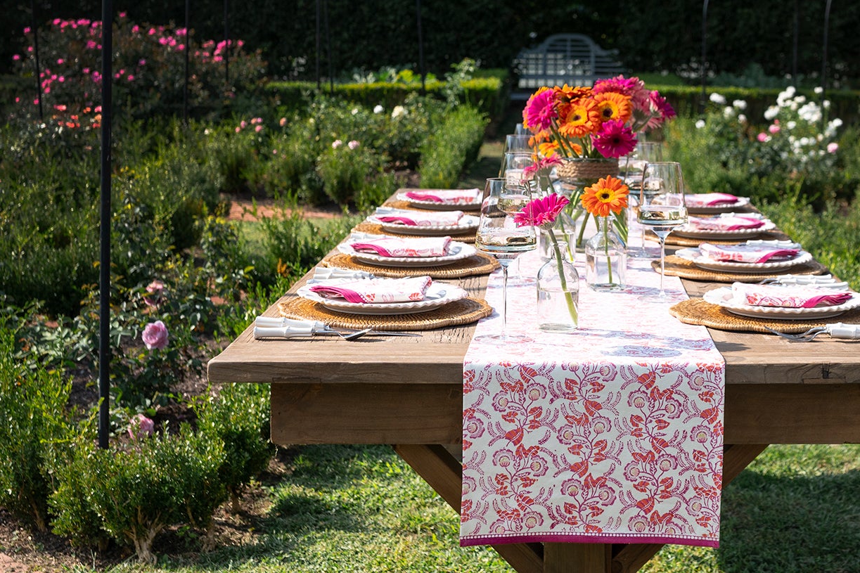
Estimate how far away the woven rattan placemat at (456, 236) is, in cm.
306.2
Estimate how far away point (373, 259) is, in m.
2.582
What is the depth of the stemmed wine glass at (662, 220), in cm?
238.9
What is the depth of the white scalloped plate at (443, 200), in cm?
348.0
